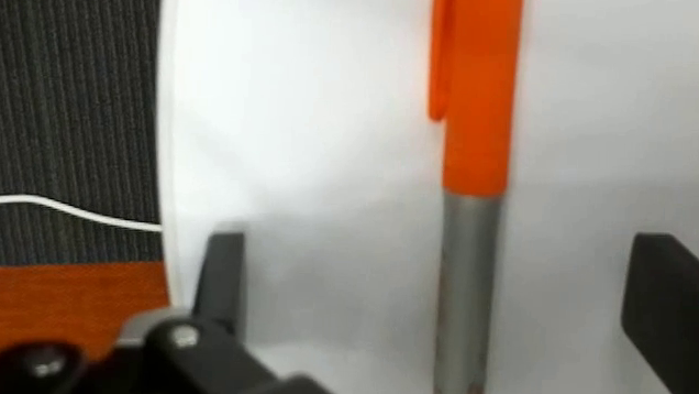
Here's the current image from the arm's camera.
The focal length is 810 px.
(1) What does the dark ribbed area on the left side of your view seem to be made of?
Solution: It seems to be made of fabric.
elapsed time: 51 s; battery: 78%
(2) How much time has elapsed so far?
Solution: 51 seconds
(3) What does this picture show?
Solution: An orange and grey pen lies on a white surface between the two black fingers of a gripper.
(4) Need to know if the orange marker at pixel x=489, y=24 is further from the camera than pixel x=46, y=376.
Solution: Yes.
(5) What's the range from the camera to pixel x=651, y=150, in centimeters? Leave out the unit.
Solution: 17.1
(6) depth check: pixel x=644, y=161 beyond pixel x=68, y=123?
Solution: No.
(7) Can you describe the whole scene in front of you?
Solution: I see an orange and grey pen on a white surface, with my black gripper fingers on either side of it. To the left there is dark ribbed material with a thin white cord across it, and a patch of orange material below that.
